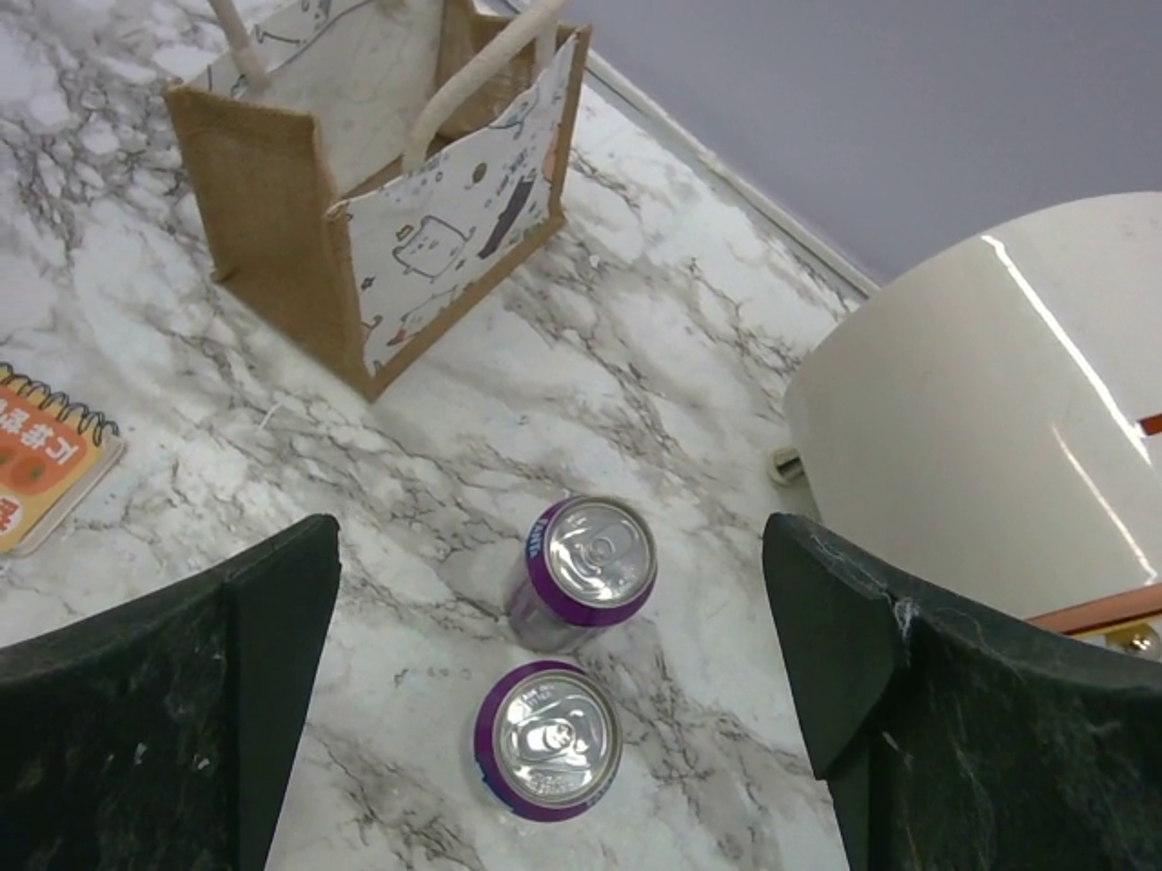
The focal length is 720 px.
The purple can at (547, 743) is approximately six centimetres in width.
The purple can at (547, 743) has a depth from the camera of twenty-nine centimetres.
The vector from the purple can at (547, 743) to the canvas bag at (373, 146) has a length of forty-three centimetres.
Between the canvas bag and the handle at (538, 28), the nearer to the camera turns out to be the handle.
